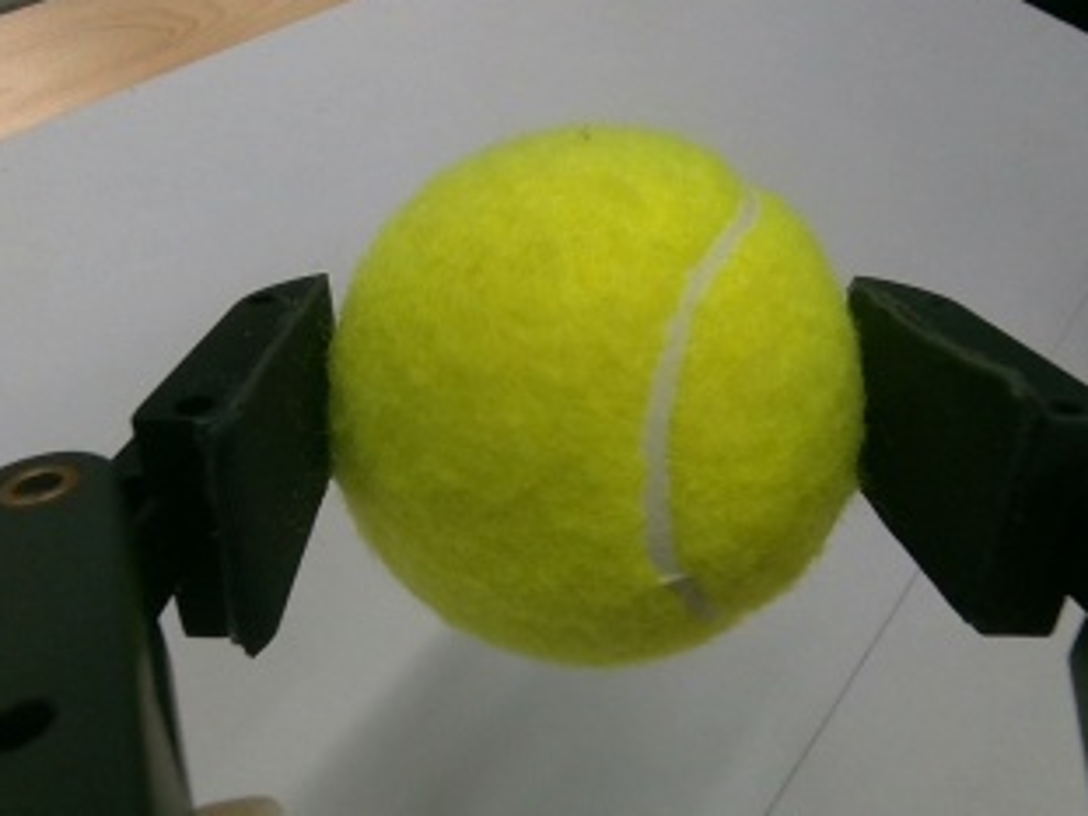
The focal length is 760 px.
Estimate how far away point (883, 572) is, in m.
0.20
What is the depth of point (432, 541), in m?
0.09
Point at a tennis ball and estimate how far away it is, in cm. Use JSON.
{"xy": [592, 386], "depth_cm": 8.1}
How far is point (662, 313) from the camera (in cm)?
8.1
